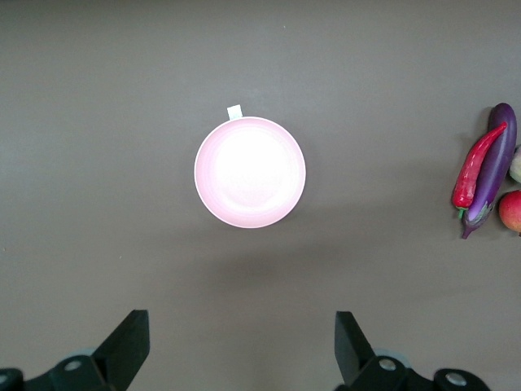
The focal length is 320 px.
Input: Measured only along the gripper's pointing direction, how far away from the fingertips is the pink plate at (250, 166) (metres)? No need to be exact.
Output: ~0.42 metres.
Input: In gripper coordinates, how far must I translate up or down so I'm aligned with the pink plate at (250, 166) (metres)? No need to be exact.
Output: Up 0.08 metres.
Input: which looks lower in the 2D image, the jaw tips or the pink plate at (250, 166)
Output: The jaw tips.
